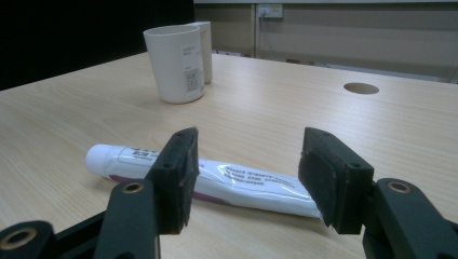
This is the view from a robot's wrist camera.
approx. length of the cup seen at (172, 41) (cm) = 11.7
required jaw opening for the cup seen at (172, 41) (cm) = 7.1
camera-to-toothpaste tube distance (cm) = 16.9
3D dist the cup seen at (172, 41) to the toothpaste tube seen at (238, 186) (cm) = 20.9
